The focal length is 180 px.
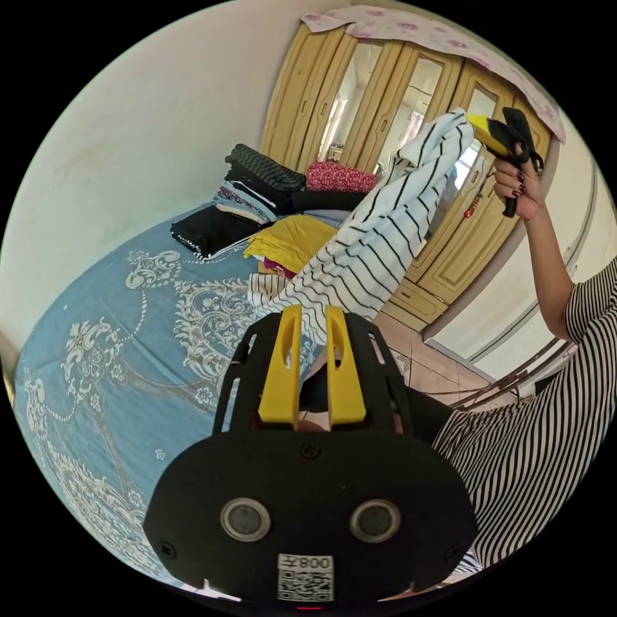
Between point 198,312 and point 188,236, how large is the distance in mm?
410

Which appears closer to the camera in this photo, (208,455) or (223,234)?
(208,455)

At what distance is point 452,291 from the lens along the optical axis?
47.71 inches

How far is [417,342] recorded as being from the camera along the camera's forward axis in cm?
156.8

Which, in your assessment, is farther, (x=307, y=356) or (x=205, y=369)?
(x=307, y=356)

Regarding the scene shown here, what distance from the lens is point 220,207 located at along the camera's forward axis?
82.9cm

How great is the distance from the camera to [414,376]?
1.310 meters

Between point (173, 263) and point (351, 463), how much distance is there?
0.812m

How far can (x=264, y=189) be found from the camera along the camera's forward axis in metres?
0.766

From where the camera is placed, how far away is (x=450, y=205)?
2.718 ft

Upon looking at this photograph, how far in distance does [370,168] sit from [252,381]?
1267mm

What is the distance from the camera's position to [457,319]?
1.218 metres

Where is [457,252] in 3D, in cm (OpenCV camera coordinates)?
(104.9, -44.7, 100.2)

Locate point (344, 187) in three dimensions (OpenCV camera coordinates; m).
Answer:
(0.154, -0.587, 0.707)

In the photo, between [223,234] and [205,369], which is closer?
[205,369]

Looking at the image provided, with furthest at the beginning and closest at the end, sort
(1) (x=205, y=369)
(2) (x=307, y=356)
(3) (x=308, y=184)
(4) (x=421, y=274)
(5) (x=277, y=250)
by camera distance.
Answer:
(4) (x=421, y=274)
(3) (x=308, y=184)
(5) (x=277, y=250)
(2) (x=307, y=356)
(1) (x=205, y=369)

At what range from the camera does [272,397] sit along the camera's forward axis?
67mm

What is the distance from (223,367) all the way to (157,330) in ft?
0.795

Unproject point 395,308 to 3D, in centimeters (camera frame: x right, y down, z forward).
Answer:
(77.9, -5.9, 156.8)

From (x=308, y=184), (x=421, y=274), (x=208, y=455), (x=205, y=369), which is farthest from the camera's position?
(x=421, y=274)

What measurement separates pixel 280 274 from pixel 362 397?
24.92 inches

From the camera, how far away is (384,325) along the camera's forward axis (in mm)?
1568

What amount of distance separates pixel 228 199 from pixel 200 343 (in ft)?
2.714
